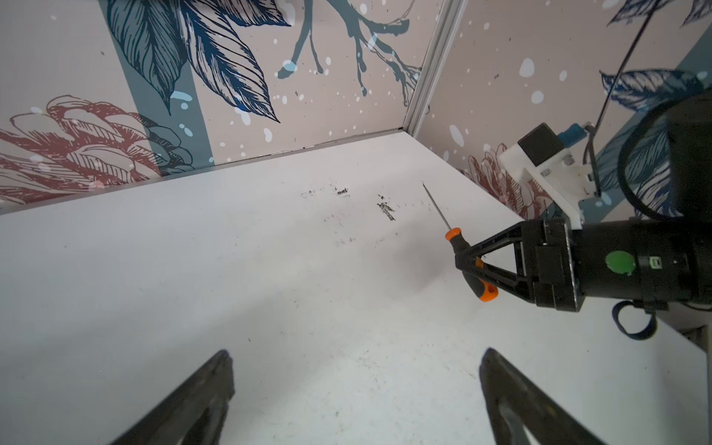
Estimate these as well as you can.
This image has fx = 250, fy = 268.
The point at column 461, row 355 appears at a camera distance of 32 cm.
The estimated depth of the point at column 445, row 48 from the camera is 64 cm.
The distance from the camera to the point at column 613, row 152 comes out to 47 cm.
